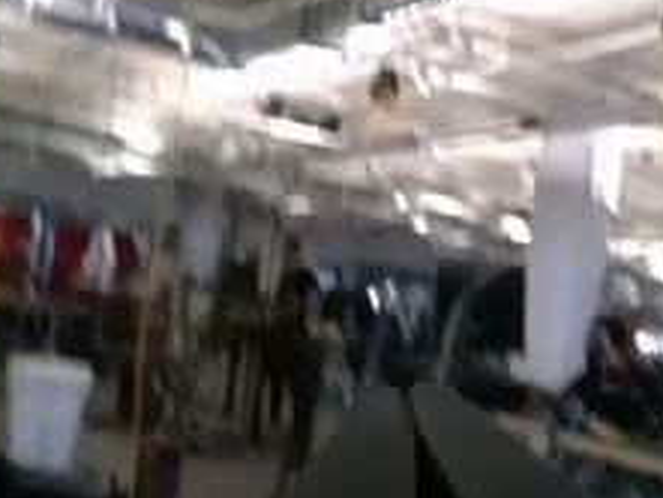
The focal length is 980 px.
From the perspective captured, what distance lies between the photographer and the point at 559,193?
4129 millimetres

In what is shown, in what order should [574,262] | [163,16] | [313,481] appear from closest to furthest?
[313,481]
[574,262]
[163,16]

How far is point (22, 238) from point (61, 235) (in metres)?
0.194

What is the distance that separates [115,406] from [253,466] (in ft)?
2.810

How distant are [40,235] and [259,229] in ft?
3.734

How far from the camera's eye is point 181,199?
5.092m

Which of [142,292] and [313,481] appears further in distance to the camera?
[142,292]

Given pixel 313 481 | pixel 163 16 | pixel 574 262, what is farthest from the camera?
pixel 163 16

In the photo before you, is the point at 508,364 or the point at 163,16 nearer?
the point at 508,364

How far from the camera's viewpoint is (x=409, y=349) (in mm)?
5087

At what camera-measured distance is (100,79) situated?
4.994m

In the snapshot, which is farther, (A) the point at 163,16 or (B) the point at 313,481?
(A) the point at 163,16

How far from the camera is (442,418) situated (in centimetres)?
9.4

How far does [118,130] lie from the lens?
501.3cm

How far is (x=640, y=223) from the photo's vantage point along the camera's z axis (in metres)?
4.303

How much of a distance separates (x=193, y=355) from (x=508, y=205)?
6.012 feet

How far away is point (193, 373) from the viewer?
5.040m

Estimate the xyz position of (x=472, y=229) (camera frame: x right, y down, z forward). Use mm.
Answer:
(745, -101, 5227)

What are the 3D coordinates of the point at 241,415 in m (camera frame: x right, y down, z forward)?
(-0.483, 0.884, 5.107)

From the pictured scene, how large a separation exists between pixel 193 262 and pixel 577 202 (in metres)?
2.038

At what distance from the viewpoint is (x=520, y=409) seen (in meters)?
4.047

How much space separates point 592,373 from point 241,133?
2.247 meters

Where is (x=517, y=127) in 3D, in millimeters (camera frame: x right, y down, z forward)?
(899, -589, 4786)
